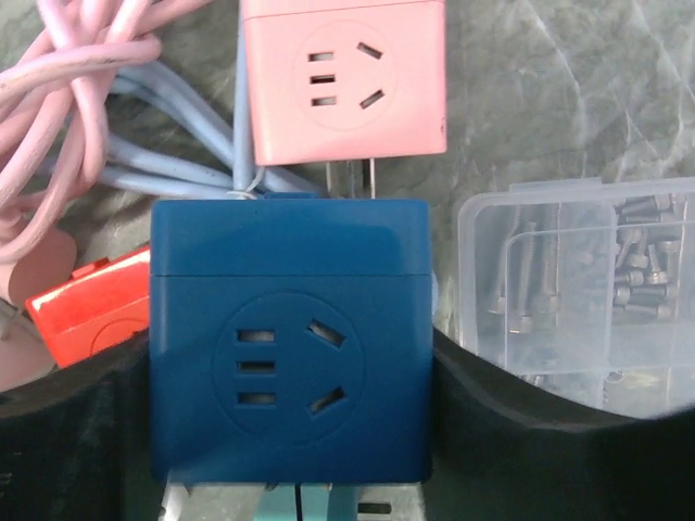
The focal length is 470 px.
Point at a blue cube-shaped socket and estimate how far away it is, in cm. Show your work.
Location: (291, 327)
Edge pixels: (291, 200), (291, 483)
Apparent size = 483 - 200 = 283 px
Actual size: about 5.9 cm
Depth = focal length * actual size / apparent size = 470 * 5.9 / 283 = 9.8 cm
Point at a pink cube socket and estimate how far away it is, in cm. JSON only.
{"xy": [344, 76], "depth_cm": 13.9}
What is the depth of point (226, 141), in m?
0.182
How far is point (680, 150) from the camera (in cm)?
19.3
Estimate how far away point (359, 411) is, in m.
0.097
